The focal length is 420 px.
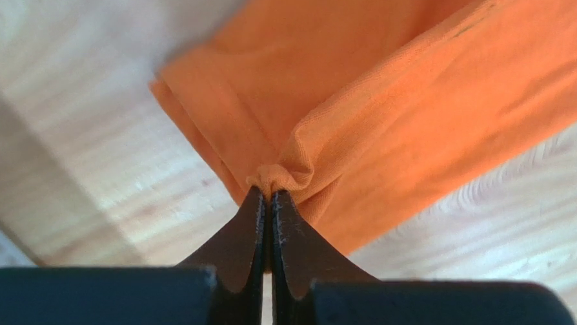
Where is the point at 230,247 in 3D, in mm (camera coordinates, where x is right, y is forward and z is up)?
(-12, 90, -18)

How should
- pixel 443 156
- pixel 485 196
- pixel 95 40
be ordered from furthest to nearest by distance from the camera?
pixel 485 196 → pixel 443 156 → pixel 95 40

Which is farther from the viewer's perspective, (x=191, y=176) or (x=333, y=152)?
(x=191, y=176)

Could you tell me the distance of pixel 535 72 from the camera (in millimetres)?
227

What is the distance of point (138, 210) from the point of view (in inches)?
9.32

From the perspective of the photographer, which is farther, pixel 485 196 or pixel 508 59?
pixel 485 196

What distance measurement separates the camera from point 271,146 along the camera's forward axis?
0.222m

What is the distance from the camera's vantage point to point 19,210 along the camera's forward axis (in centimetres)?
22.6

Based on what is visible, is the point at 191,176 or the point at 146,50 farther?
the point at 191,176

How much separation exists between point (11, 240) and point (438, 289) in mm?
265

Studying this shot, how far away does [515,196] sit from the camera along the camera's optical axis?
0.270m

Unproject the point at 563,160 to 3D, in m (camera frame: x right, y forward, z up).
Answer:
(0.168, 0.262, 0.002)

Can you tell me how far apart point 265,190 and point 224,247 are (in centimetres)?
4.8

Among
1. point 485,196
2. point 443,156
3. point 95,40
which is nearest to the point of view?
point 95,40

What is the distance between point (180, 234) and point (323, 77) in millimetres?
124

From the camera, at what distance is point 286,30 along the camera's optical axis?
0.202 metres

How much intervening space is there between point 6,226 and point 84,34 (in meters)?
0.121

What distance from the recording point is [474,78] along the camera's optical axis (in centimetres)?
22.3

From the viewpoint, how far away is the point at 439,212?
26.7cm

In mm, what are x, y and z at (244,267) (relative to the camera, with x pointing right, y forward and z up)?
(-8, 78, -19)

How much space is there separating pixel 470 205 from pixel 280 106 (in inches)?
5.54

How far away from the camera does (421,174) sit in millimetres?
250

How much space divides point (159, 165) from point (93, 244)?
6.6cm
